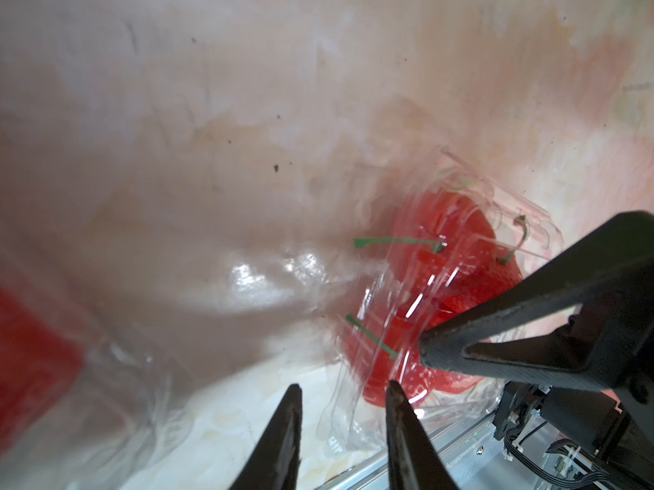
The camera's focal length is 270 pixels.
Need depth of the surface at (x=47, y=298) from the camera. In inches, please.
approximately 2.7 inches
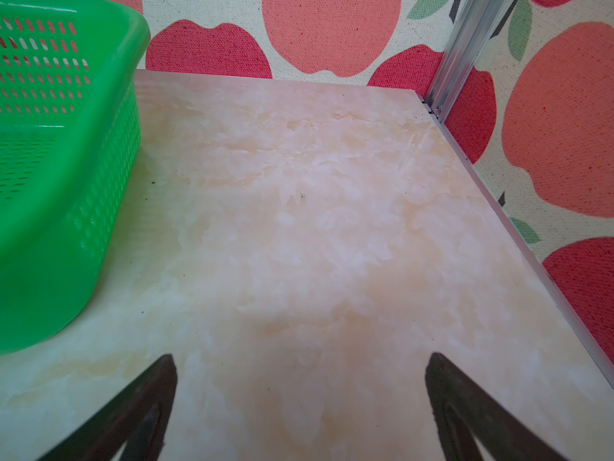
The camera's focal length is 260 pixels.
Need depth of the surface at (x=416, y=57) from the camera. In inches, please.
approximately 14.9 inches
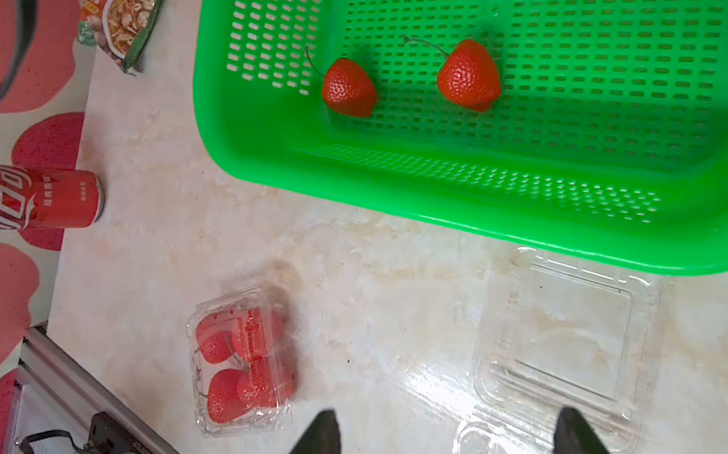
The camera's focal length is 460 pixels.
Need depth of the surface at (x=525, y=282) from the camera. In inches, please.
approximately 11.6 inches
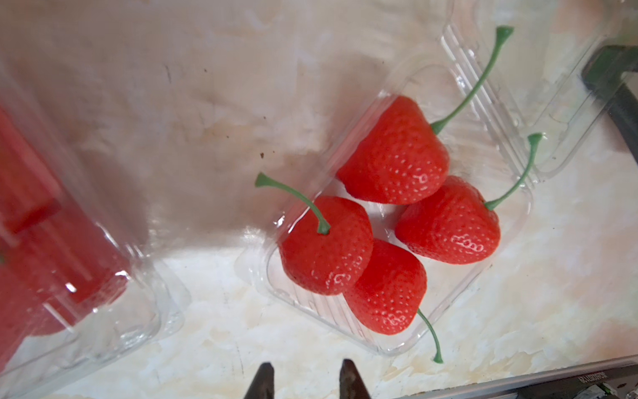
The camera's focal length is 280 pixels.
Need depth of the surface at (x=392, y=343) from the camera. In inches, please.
approximately 7.3 inches
